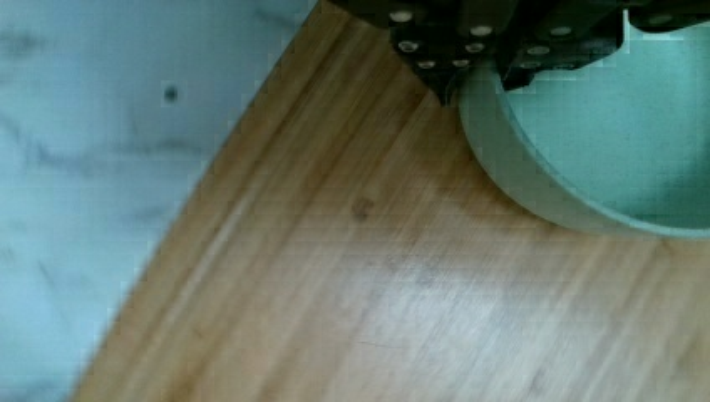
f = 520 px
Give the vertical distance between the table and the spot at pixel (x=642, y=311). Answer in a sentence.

The spot at pixel (x=642, y=311) is 0.000 m above the table.

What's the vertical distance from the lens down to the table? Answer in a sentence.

The camera is 0.211 m above the table.

